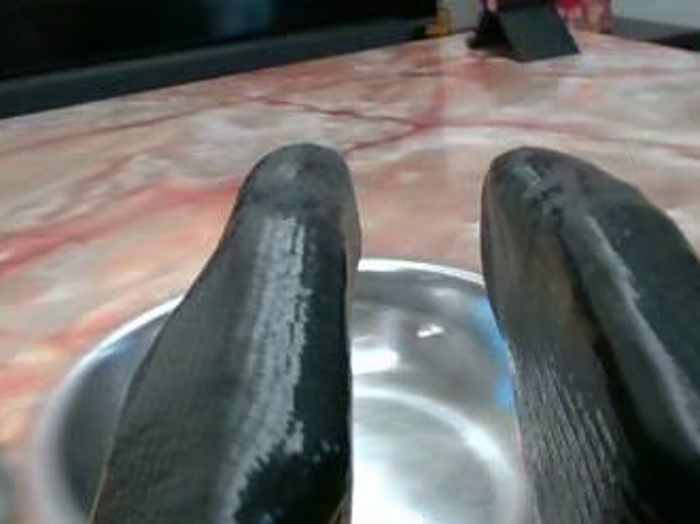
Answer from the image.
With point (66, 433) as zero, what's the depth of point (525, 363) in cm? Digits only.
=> -17.5
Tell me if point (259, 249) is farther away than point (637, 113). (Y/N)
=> N
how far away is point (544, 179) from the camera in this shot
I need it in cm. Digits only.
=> 8.8
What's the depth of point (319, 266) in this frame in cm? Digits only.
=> 7.3
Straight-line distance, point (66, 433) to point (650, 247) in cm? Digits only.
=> 22.9
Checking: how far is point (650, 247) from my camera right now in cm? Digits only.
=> 7.4
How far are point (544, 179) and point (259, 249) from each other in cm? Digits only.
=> 3.2
